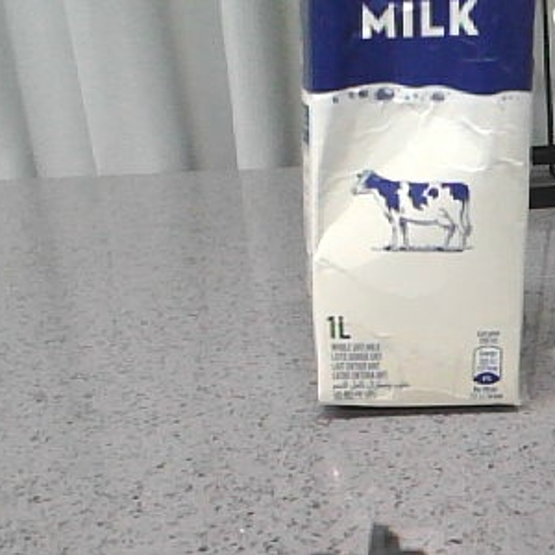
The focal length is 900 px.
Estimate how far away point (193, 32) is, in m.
0.721
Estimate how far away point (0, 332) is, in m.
0.436
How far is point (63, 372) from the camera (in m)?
0.388
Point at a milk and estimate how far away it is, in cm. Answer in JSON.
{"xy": [419, 87], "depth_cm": 28.2}
